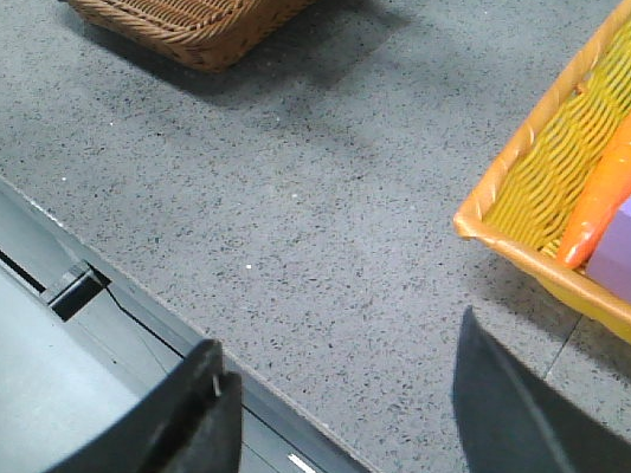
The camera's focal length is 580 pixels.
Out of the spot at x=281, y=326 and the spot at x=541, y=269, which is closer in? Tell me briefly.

Closer: the spot at x=541, y=269

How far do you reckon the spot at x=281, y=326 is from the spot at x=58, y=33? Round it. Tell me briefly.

Around 38 cm, point to point.

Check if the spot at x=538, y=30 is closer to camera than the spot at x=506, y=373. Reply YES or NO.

NO

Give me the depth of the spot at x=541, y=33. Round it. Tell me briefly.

The spot at x=541, y=33 sits about 48 cm away.

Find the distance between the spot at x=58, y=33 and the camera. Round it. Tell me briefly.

Its depth is about 54 cm.

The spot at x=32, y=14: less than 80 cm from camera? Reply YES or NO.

YES

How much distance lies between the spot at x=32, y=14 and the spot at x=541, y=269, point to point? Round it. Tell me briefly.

Approximately 53 cm.

